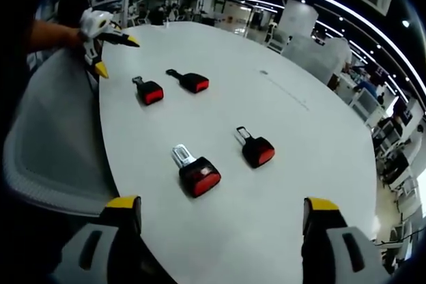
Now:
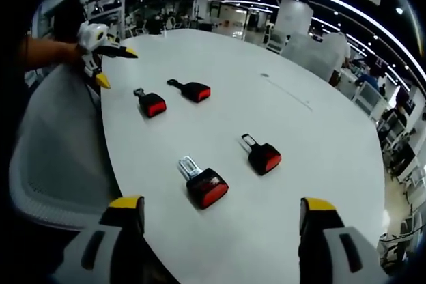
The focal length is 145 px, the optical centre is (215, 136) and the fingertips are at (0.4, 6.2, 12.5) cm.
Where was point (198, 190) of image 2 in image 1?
[190, 178]
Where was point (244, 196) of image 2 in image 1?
[237, 188]
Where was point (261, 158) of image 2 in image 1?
[254, 150]
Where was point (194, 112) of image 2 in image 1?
[191, 103]
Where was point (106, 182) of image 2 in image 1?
[99, 167]
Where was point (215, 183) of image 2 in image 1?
[207, 172]
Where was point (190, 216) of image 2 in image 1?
[181, 205]
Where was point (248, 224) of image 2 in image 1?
[239, 216]
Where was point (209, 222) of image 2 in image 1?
[201, 212]
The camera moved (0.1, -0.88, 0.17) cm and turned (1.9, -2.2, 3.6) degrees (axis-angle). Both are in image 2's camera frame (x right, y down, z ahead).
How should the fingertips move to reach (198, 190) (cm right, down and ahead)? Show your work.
Same point in image 1: (190, 178)
Lens distortion: small
With the camera's turn undone = (190, 178) rotated by (-1.9, 2.2, -3.6) degrees = (198, 184)
Parallax in y = 184 - 190 = -6 px, too small to triangulate
Depth by eye ≈ 18.9 cm
Right of the camera ≈ -2.4 cm
Down from the camera ≈ 7.5 cm
Offset = (right, down, depth) - fingertips = (-2.4, 7.5, 18.9) - (0.4, 6.2, 12.5) = (-2.8, 1.3, 6.4) cm
If I closed now, would that point be between the fingertips? no
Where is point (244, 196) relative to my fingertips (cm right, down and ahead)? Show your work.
Same point in image 1: (237, 188)
Lens distortion: small
With the camera's turn undone = (237, 188) rotated by (-1.9, 2.2, -3.6) degrees = (246, 192)
Parallax in y = 192 - 196 = -4 px, too small to triangulate
Depth by eye ≈ 21.2 cm
Right of the camera ≈ 4.7 cm
Down from the camera ≈ 9.6 cm
Offset = (right, down, depth) - fingertips = (4.7, 9.6, 21.2) - (0.4, 6.2, 12.5) = (4.3, 3.4, 8.7) cm
If I closed now, would that point be between the fingertips? no
